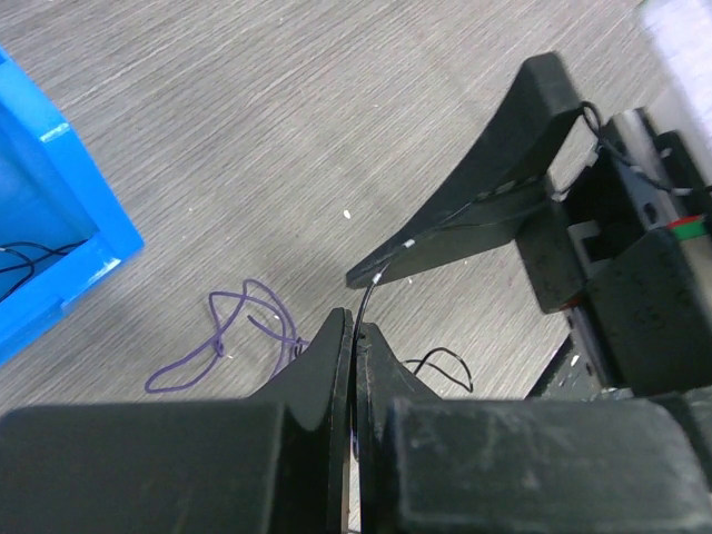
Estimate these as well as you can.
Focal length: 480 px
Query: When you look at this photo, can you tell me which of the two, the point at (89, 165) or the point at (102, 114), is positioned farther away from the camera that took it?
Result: The point at (102, 114)
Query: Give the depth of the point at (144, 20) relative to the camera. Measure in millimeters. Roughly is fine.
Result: 274 mm
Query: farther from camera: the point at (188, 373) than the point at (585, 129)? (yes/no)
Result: No
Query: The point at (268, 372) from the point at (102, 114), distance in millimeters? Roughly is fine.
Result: 168 mm
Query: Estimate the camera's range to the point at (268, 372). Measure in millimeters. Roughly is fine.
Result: 279 mm
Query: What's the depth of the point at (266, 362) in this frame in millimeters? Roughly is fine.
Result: 279 mm
